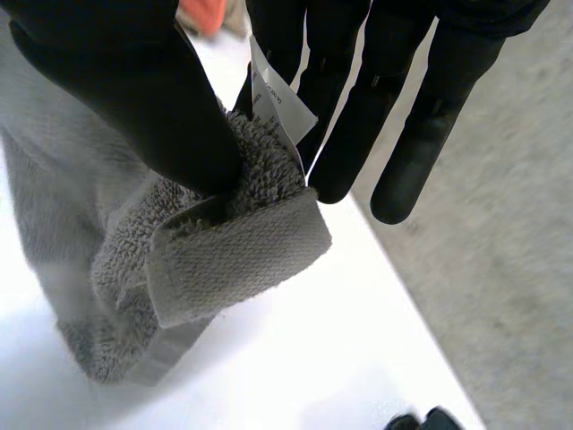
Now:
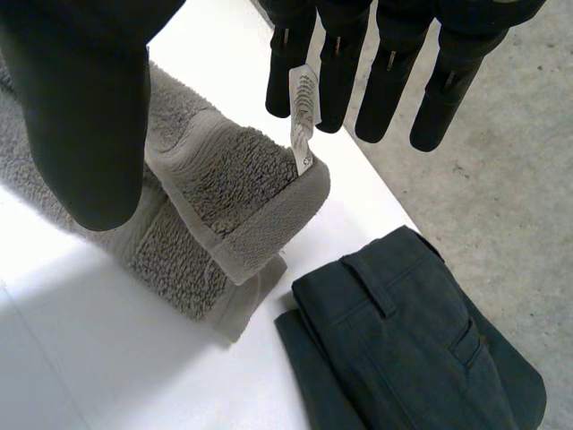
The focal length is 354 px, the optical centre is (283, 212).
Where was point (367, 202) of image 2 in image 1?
[406, 353]
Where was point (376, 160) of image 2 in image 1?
[418, 300]
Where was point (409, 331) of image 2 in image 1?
out of view
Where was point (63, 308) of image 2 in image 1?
out of view
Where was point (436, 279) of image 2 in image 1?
out of view
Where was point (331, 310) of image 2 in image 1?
out of view
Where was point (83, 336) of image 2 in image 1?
out of view
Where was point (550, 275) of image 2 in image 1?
out of view
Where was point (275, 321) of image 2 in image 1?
out of view
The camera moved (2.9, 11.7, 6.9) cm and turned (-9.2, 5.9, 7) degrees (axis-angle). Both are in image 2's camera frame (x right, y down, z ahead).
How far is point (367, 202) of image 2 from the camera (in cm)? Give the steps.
Match in image 1: (406, 353)
Lens distortion: small
With the camera's turn undone = (406, 353) rotated by (9.2, -5.9, -7) degrees = (374, 275)
Disparity in y = 275 − 202 = 73 px
Pixels from centre = 275 − 212 = 63 px
Depth = (focal length × move down − pixels from centre × move ahead) ÷ disparity = (354 × 11.7 − 63 × 6.9) ÷ 73 = (4141.8 − 434.7) ÷ 73 = 3707.1 ÷ 73 = 50.8 cm
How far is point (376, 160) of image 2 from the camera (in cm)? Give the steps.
Match in image 1: (418, 300)
Lens distortion: small
With the camera's turn undone = (418, 300) rotated by (9.2, -5.9, -7) degrees = (381, 226)
Disparity in y = 226 − 160 = 66 px
Pixels from centre = 226 − 212 = 14 px
Depth = (focal length × move down − pixels from centre × move ahead) ÷ disparity = (354 × 11.7 − 14 × 6.9) ÷ 66 = (4141.8 − 96.6) ÷ 66 = 4045.2 ÷ 66 = 61.3 cm
